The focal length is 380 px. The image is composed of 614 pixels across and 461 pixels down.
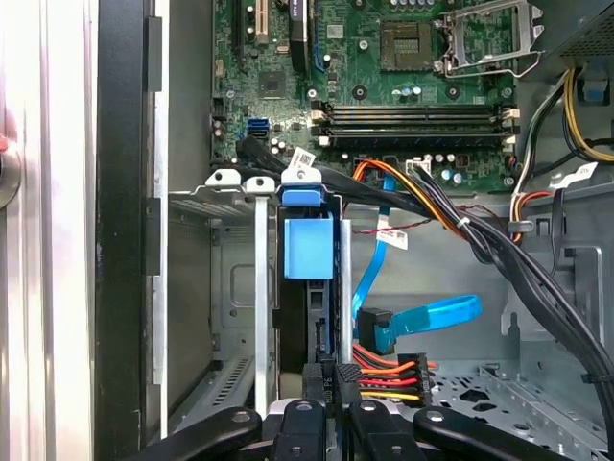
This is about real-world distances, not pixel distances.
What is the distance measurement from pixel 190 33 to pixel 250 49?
75mm

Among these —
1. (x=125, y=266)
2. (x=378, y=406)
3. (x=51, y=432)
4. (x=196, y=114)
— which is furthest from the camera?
(x=51, y=432)

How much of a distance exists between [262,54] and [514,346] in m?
0.319

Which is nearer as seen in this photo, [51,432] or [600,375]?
[600,375]

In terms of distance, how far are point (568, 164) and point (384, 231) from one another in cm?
18.0

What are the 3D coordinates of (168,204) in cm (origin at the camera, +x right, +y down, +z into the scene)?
(-5.7, -1.3, 15.9)

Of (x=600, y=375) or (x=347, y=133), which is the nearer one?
(x=600, y=375)

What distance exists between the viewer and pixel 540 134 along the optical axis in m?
0.310

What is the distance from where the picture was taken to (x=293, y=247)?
16.5 centimetres

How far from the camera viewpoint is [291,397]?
0.547ft

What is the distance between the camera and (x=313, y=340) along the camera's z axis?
168mm

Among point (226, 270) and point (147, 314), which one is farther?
point (226, 270)

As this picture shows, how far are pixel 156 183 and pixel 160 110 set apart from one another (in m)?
0.031

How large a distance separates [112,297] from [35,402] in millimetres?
266

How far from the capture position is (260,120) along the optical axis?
30.2 cm

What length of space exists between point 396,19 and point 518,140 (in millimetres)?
140

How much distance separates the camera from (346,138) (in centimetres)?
27.9

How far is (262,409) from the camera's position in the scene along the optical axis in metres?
0.166

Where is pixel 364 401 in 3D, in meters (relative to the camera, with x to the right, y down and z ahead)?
(0.018, 0.051, 0.115)

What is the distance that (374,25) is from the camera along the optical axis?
309 mm

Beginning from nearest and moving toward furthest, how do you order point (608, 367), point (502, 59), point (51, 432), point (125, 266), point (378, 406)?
point (378, 406)
point (125, 266)
point (608, 367)
point (502, 59)
point (51, 432)

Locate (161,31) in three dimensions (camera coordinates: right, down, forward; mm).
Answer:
(-60, -85, 158)

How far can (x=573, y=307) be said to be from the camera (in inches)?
8.00
